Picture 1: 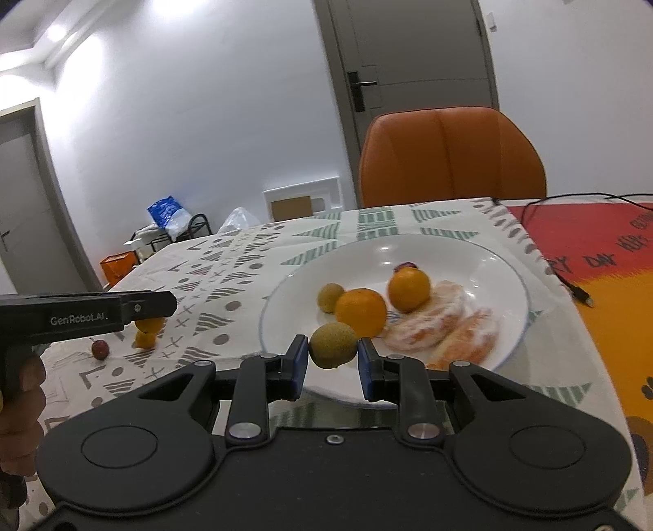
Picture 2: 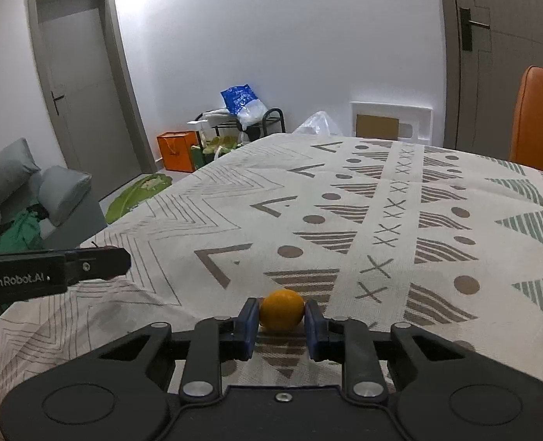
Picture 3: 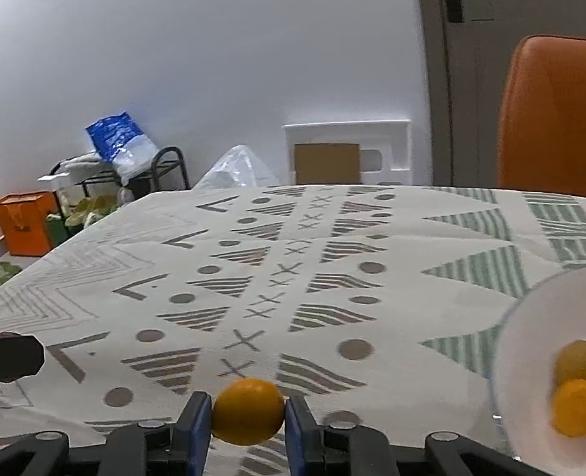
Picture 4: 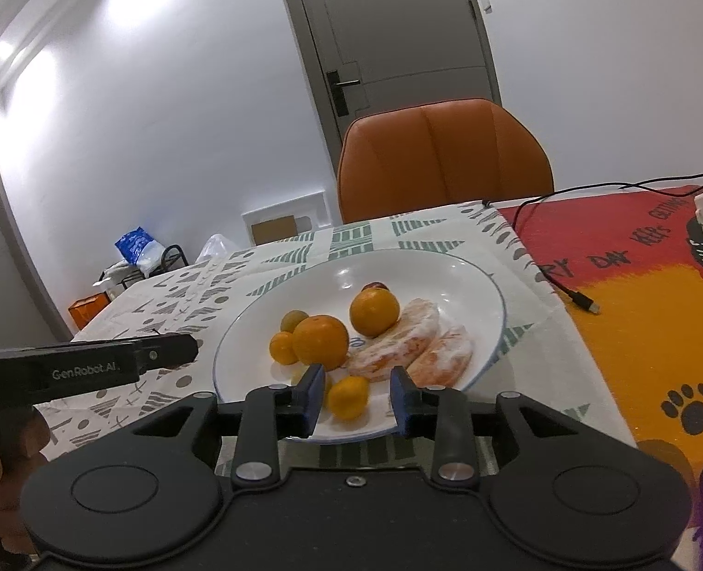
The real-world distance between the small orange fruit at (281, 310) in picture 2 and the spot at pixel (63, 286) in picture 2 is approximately 11.0 centimeters.
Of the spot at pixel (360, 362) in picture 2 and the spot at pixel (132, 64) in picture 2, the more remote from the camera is the spot at pixel (132, 64) in picture 2.
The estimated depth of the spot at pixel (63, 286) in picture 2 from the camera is 11.4 centimeters.
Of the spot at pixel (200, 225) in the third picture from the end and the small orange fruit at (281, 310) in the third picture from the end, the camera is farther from the spot at pixel (200, 225) in the third picture from the end.
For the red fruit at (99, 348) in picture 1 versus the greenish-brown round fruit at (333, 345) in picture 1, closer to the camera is the greenish-brown round fruit.
